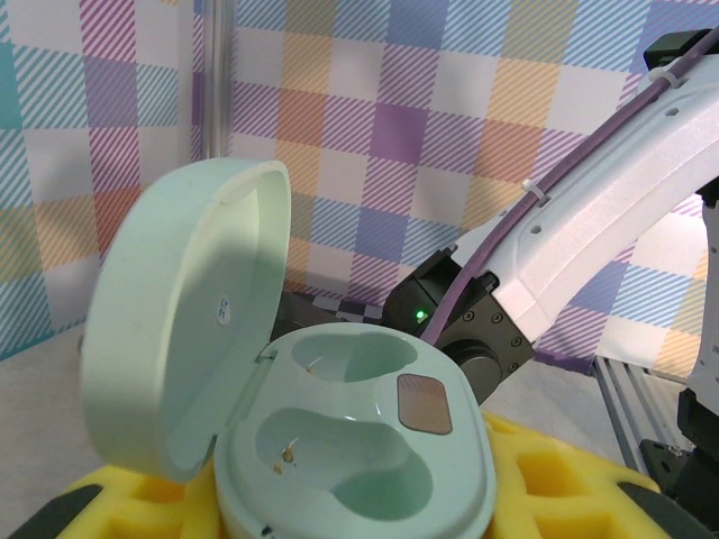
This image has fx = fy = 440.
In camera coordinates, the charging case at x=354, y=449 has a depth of 65 millimetres.
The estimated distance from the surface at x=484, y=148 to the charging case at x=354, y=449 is 700 millimetres.
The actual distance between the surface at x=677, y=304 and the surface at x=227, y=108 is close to 821 millimetres.
